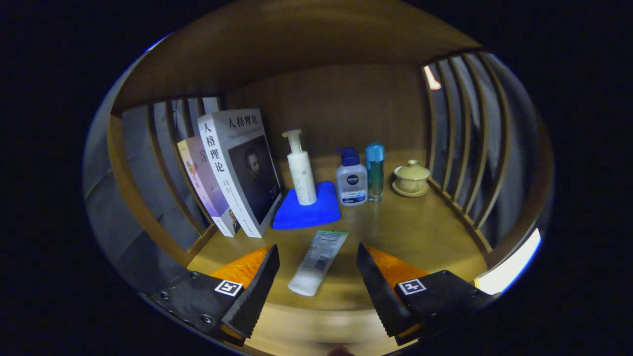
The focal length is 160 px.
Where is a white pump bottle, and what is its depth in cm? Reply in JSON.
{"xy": [297, 156], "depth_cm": 27.4}
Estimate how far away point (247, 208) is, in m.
0.24
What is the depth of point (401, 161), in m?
0.35
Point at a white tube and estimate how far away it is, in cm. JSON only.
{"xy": [328, 240], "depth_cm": 24.5}
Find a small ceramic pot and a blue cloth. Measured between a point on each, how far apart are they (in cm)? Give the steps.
Small ceramic pot: pixel (412, 173), depth ≈ 28.0 cm
Blue cloth: pixel (297, 216), depth ≈ 28.1 cm
Gap across the image ≈ 23.6 cm
Depth gap = 28.1 − 28.0 = 0.1 cm
Distance = √(gap across the image² + depth gap²) = √(23.6² + 0.1²) = 23.6 cm
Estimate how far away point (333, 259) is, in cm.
20.9
